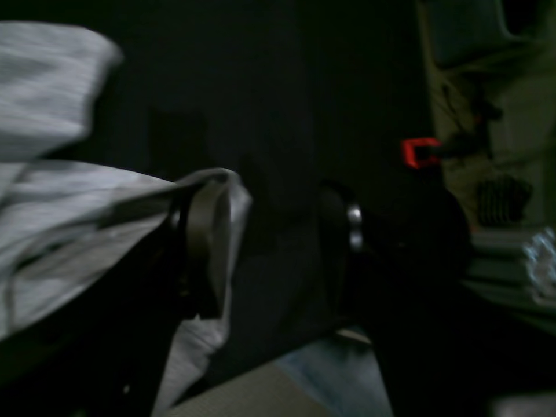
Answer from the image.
The vector from the spot at (281, 266) to the red clamp at (418, 151) has a length of 23.2 cm.
By my estimate, the red clamp at (418, 151) is 39.2 cm from the camera.
The direct distance between the spot at (29, 234) and the spot at (105, 178) works out to 5.6 cm.
The camera's distance to the spot at (44, 218) comes out to 19.2 cm.
The camera is separated from the spot at (105, 178) by 21.2 cm.
By my estimate, the spot at (296, 17) is 31.4 cm from the camera.
The camera's distance to the spot at (281, 266) is greater than its distance to the spot at (32, 164) by 9.6 cm.
